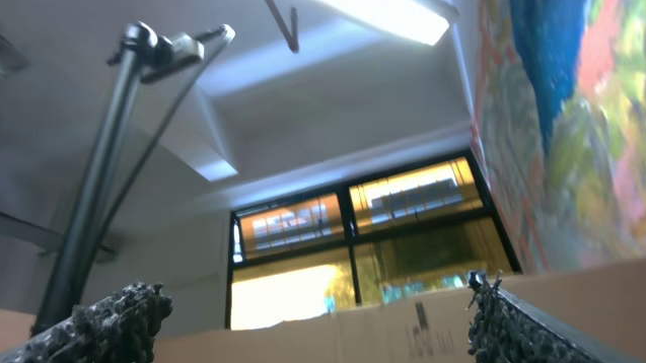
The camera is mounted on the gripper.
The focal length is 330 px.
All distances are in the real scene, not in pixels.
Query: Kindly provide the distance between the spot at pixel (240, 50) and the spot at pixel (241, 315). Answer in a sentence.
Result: It's about 230cm.
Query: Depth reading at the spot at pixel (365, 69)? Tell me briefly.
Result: About 282cm.
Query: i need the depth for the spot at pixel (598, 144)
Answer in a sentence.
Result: That's 103cm.
